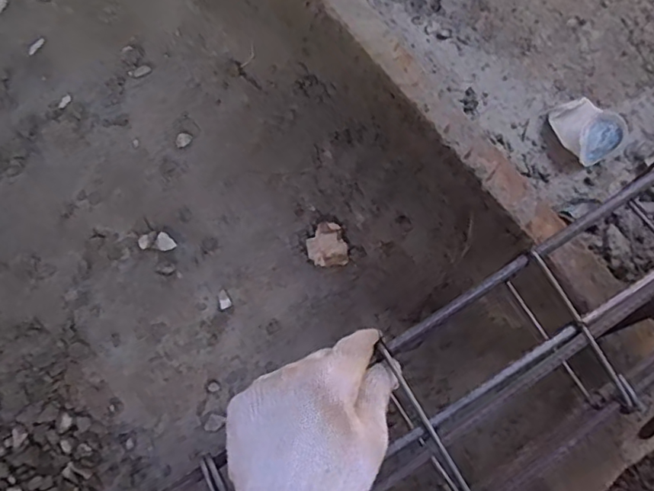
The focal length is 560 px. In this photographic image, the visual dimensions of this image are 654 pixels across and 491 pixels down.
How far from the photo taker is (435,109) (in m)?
0.62

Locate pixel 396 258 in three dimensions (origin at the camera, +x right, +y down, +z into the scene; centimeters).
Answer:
(9.4, 1.8, 74.8)

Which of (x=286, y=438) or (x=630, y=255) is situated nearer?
(x=286, y=438)

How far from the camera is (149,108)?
0.86 metres

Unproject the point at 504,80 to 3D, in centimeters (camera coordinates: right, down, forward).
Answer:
(24.7, -22.9, 77.1)

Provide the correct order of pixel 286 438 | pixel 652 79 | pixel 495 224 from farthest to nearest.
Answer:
1. pixel 652 79
2. pixel 495 224
3. pixel 286 438

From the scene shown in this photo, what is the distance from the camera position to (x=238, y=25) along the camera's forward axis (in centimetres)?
82.1

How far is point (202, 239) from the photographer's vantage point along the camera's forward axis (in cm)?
80.8

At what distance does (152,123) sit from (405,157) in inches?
16.23

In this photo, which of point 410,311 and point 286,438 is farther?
point 410,311

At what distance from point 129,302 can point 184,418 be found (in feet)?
0.59

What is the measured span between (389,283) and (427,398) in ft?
0.53

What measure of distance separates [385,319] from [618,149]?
383 mm

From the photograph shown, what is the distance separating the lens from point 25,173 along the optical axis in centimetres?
83.9

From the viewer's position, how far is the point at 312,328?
759mm

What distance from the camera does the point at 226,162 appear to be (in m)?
0.83

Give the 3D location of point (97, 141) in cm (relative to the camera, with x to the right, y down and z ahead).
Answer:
(-35.3, -16.0, 85.5)

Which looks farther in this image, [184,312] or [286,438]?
[184,312]

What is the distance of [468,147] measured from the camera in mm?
605

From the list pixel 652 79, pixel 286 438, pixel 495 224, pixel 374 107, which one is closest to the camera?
pixel 286 438

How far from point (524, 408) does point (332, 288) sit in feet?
0.96

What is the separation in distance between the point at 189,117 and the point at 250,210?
18.1cm

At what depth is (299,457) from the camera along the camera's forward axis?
0.34 meters
